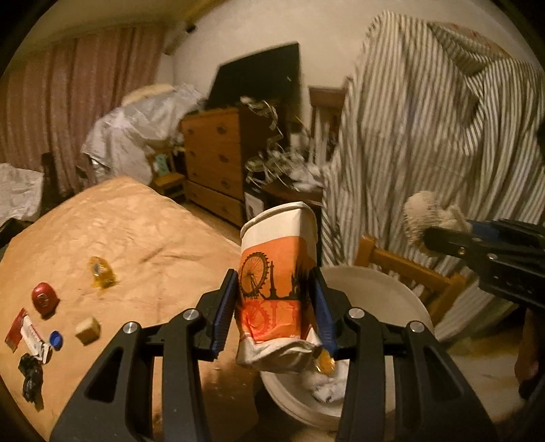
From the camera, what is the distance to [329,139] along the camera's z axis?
1067 millimetres

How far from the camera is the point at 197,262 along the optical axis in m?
0.390

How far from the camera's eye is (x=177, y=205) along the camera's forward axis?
0.652m

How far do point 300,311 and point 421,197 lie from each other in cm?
15.4

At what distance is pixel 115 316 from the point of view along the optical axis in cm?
26.4

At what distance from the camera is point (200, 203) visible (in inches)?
67.99

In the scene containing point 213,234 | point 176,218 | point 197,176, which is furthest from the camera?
point 197,176

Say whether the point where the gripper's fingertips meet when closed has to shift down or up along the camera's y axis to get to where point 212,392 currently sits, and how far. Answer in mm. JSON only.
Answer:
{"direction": "down", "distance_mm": 200}

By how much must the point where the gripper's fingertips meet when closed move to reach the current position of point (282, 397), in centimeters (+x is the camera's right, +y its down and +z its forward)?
(0.9, 16.2, 4.3)

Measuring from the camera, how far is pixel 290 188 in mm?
987

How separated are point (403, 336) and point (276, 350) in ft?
0.168

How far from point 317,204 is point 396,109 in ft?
1.621

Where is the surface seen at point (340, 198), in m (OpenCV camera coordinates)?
(0.250, -0.094, 0.762)

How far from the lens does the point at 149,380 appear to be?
1.89 inches

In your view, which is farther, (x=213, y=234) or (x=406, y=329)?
(x=213, y=234)

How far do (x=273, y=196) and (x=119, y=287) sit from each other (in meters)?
0.776

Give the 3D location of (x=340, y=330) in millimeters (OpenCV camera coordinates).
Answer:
(24, 40, 68)

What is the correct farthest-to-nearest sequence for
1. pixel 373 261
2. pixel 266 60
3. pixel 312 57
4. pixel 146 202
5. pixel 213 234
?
pixel 266 60 > pixel 312 57 > pixel 146 202 > pixel 213 234 > pixel 373 261

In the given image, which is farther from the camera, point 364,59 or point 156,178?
point 156,178

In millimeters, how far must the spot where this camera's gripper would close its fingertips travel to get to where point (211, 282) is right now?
252

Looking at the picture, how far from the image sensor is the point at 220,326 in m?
0.074

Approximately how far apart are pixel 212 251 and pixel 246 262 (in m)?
0.339

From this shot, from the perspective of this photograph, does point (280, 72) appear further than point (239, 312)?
Yes

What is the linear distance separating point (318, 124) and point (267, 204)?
0.593 meters

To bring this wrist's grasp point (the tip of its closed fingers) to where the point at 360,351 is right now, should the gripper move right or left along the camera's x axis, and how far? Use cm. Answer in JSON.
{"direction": "right", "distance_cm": 2.8}

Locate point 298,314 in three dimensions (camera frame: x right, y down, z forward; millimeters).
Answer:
(10, 40, 85)

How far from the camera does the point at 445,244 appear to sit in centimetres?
12.6
